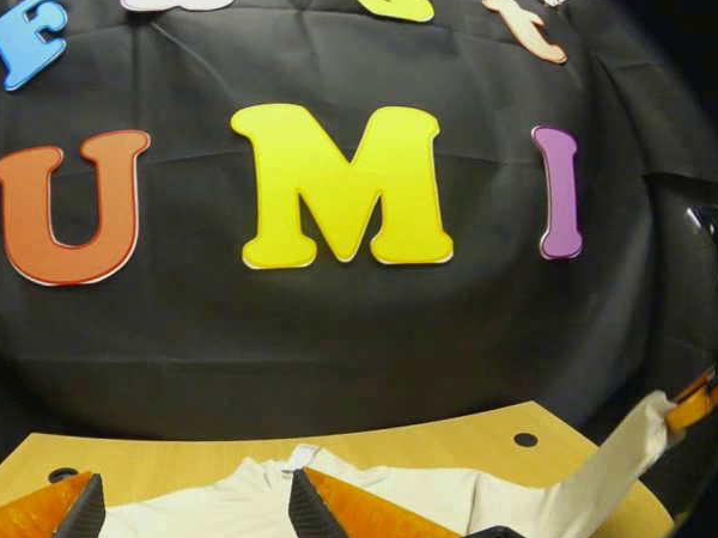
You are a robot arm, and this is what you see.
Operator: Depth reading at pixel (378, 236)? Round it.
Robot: Maybe 0.60 metres.
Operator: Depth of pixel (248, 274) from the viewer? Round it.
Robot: Roughly 0.56 metres from the viewpoint.
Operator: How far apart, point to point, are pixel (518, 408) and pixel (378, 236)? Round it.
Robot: They're about 0.50 metres apart.
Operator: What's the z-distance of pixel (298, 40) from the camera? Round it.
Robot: Estimated at 0.58 metres.
